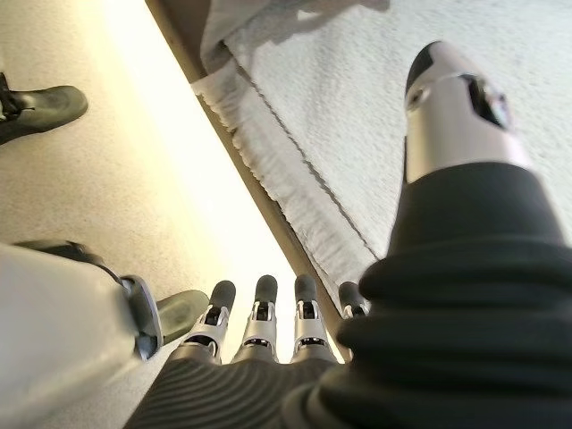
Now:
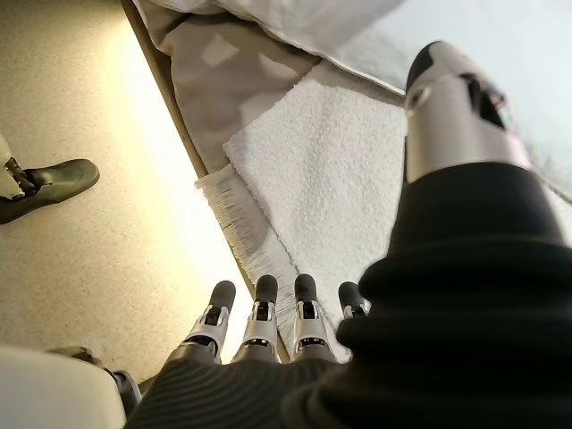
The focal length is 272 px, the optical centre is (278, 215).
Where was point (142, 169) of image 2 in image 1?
[129, 94]
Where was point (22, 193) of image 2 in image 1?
[3, 117]
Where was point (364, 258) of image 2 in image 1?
[383, 149]
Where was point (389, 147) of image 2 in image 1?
[412, 14]
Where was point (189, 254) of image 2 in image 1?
[191, 183]
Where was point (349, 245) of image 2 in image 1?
[365, 137]
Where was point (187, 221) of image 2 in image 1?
[184, 149]
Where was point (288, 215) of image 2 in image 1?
[296, 112]
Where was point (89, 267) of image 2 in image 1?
[87, 197]
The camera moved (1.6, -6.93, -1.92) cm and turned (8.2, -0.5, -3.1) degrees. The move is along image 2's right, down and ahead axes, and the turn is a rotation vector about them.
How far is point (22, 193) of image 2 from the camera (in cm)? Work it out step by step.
Same point in image 1: (3, 117)
Lens distortion: small
Corrected for the turn = (3, 117) rotated by (-8.2, 0.5, 3.1) degrees = (24, 146)
Shift in y = 146 − 193 = -47 px
Pixels from centre = 146 − 215 = -69 px
Depth = (focal length × move down − pixels from centre × move ahead) ÷ shift = (272 × (-6.93) − (-69) × (-1.92)) ÷ (-47) = (-1884.96 − 132.48) ÷ (-47) = -2017.44 ÷ (-47) = 42.9 cm
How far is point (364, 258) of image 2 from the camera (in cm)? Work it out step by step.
Same point in image 1: (383, 149)
Lens distortion: small
Corrected for the turn = (383, 149) rotated by (-8.2, 0.5, 3.1) degrees = (386, 195)
Shift in y = 195 − 258 = -63 px
Pixels from centre = 195 − 215 = -20 px
Depth = (focal length × move down − pixels from centre × move ahead) ÷ shift = (272 × (-6.93) − (-20) × (-1.92)) ÷ (-63) = (-1884.96 − 38.4) ÷ (-63) = -1923.36 ÷ (-63) = 30.5 cm
